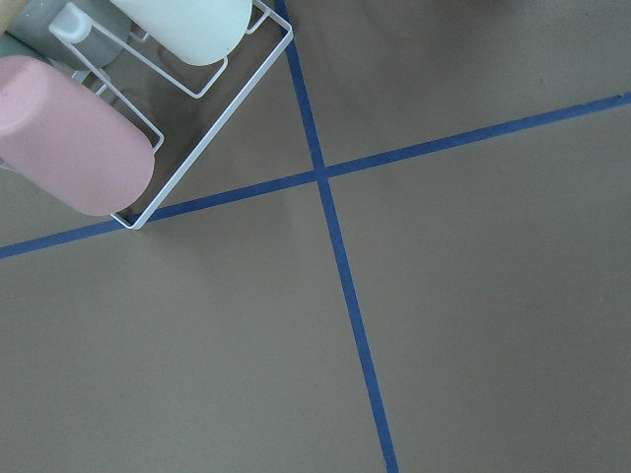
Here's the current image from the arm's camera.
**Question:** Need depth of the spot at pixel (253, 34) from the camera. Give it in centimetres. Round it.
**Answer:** 41cm or so.

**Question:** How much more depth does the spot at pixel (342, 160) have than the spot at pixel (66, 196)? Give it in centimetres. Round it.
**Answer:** by 9cm

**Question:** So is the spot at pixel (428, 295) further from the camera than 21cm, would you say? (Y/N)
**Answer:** Y.

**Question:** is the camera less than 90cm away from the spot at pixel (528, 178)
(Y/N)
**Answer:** Y.

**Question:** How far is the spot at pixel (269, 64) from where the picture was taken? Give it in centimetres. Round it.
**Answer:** About 41cm.

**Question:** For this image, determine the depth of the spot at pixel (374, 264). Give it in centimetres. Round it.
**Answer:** 40cm, roughly.

